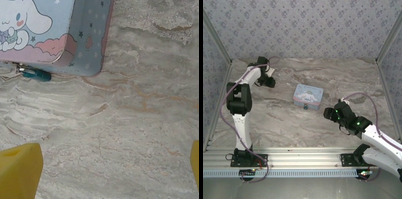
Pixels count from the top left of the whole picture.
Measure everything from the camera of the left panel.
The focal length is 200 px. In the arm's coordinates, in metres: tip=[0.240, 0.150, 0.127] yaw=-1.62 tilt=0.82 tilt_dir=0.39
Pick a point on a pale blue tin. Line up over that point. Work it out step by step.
Pale blue tin: pixel (26, 9)
Going straight down, the gripper lands at: (166, 140)
Gap right in the image: about -0.110 m
Gap up in the image: about 0.127 m
Image right, in the arm's axes = (cos(yaw), sin(yaw)) = (cos(-1.62), sin(-1.62)) = (-0.049, -0.999)
Image up, in the arm's axes = (-sin(yaw), cos(yaw)) = (0.999, -0.049)
Move = gap right * image right + gap up * image up = -0.110 * (-0.049, -0.999) + 0.127 * (0.999, -0.049) = (0.132, 0.104) m
Goal = tip + move = (0.240, 0.150) + (0.132, 0.104) = (0.372, 0.254) m
Distance to move = sqrt(0.132^2 + 0.104^2) = 0.168 m
Already lined up (within 0.02 m)? 0.168 >= 0.02, so no
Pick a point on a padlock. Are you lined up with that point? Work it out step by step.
Padlock: pixel (37, 74)
Going straight down, the gripper lands at: (166, 140)
Gap right in the image: about -0.144 m
Gap up in the image: about 0.077 m
Image right, in the arm's axes = (cos(yaw), sin(yaw)) = (cos(-1.62), sin(-1.62)) = (-0.049, -0.999)
Image up, in the arm's axes = (-sin(yaw), cos(yaw)) = (0.999, -0.049)
Move = gap right * image right + gap up * image up = -0.144 * (-0.049, -0.999) + 0.077 * (0.999, -0.049) = (0.084, 0.140) m
Goal = tip + move = (0.240, 0.150) + (0.084, 0.140) = (0.324, 0.290) m
Distance to move = sqrt(0.084^2 + 0.140^2) = 0.163 m
Lined up (within 0.02 m)? 0.163 >= 0.02, so no
